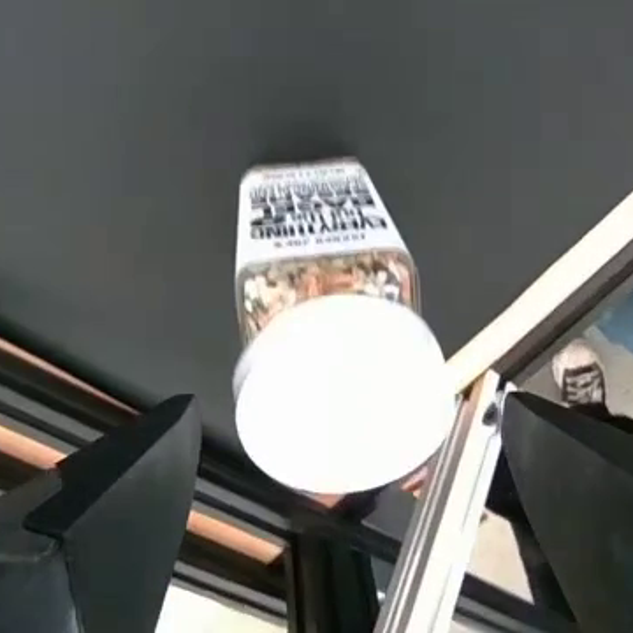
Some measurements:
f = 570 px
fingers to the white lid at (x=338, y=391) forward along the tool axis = 7 mm
